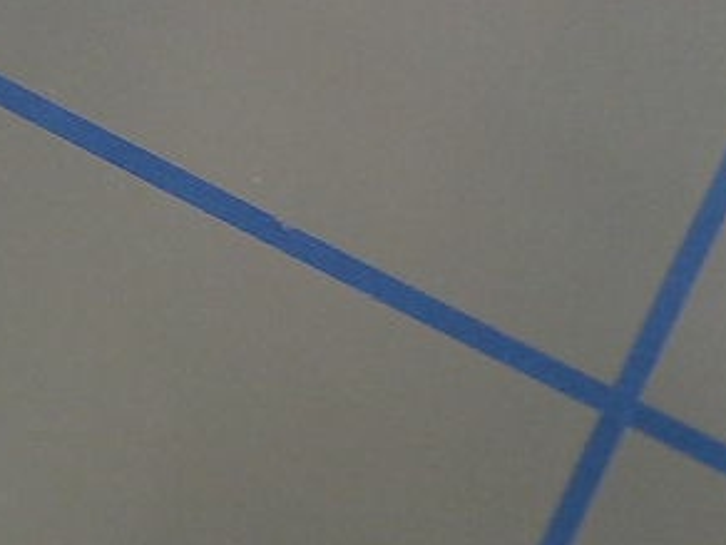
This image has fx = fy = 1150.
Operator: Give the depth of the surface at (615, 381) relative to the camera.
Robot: About 41.3 centimeters.
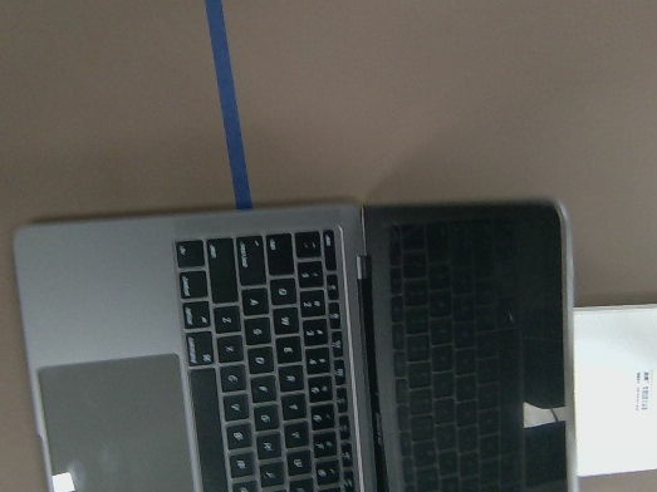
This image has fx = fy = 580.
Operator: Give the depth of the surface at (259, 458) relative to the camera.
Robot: About 38.6 centimeters.
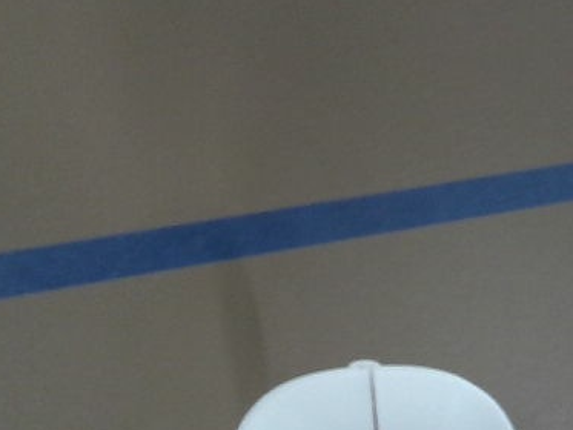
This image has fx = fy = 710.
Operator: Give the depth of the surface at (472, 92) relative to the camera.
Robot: About 18.1 centimeters.
